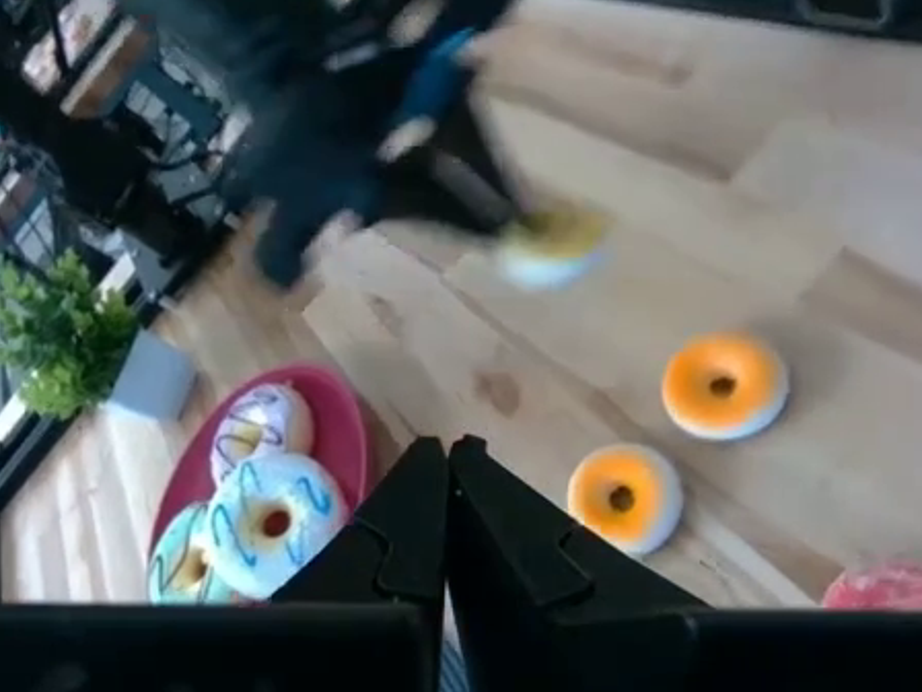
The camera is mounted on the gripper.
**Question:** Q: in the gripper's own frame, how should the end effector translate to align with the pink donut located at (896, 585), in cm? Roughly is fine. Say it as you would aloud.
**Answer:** right by sixteen centimetres; down by nine centimetres

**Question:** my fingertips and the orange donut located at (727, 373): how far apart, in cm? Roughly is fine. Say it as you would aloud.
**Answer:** twenty-two centimetres

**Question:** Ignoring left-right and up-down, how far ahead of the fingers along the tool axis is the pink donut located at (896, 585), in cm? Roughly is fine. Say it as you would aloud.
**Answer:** eight centimetres

